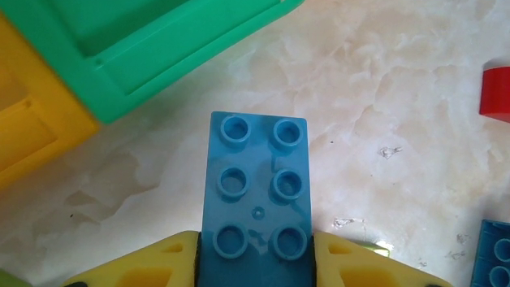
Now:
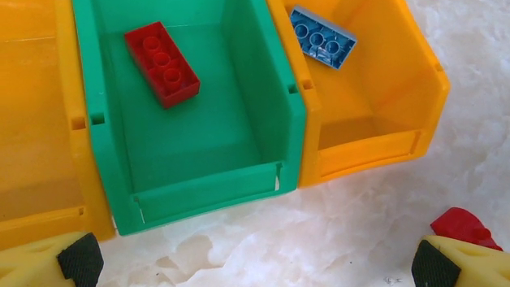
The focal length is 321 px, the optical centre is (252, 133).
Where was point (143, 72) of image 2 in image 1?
out of view
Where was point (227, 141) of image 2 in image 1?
[125, 16]
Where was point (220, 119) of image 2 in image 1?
out of view
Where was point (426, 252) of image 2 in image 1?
on the gripper
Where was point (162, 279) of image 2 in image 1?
[80, 219]
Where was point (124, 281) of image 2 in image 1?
[28, 235]
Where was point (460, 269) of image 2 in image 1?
on the gripper
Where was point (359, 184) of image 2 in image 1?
[328, 39]
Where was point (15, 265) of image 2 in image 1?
on the gripper
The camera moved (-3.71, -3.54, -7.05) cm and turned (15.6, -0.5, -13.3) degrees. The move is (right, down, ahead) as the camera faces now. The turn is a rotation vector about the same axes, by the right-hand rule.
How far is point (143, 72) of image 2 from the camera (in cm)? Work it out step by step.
In image 1: out of view, so can't triangulate
Depth by eye ≈ 25.0 cm
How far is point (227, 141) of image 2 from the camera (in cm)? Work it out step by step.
In image 1: (125, 16)
Lens distortion: small
Without the rotation = (125, 16) rotated by (-15.6, 0.5, 13.3) degrees = (155, 84)
Shift in x = 155 − 227 = -72 px
Pixels from centre = 155 − 252 = -97 px
Depth = (focal length × move right − pixels from centre × move ahead) ÷ shift = (321 × (-3.71) − (-97) × (-7.05)) ÷ (-72) = (-1190.91 − 683.85) ÷ (-72) = -1874.76 ÷ (-72) = 26.0 cm
